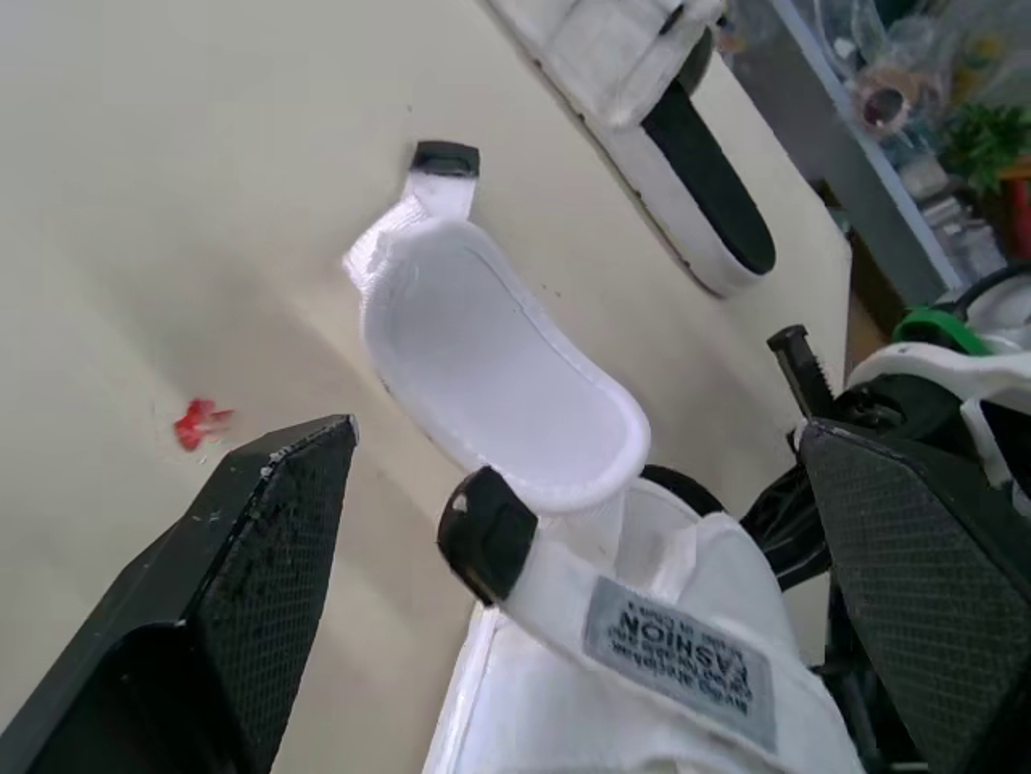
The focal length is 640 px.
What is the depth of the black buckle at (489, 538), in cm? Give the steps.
True size: about 1.6 cm
Endpoints: (453, 495), (520, 574)
Size in pixels = sqrt((520 - 453)^2 + (574 - 495)^2) = 104 px
Distance from the camera = focal length * true size / size in pixels = 640 * 1.6 / 104 = 9.8 cm
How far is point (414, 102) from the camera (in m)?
0.218
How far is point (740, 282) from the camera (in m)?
0.326
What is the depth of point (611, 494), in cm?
13.9
